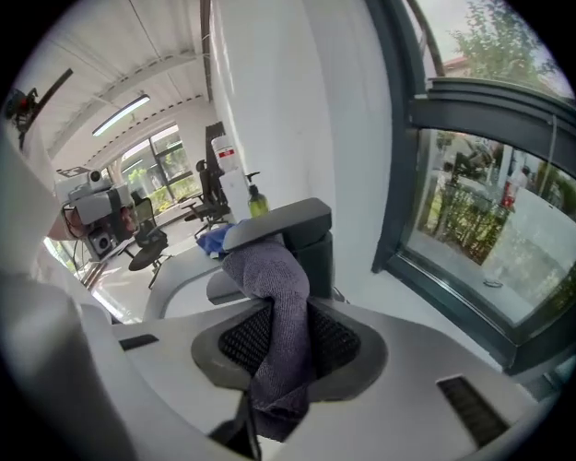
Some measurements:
The front-to-back separation from the faucet located at (292, 224) back to the spot at (214, 238) is 0.285 m.
The camera is separated from the grey-purple cloth located at (290, 317) by 0.092 m.
Of the spot at (235, 289) and the spot at (398, 282), the one with the larger depth is the spot at (398, 282).
Of the spot at (381, 240) and the spot at (265, 250), the one farther from the camera is the spot at (381, 240).
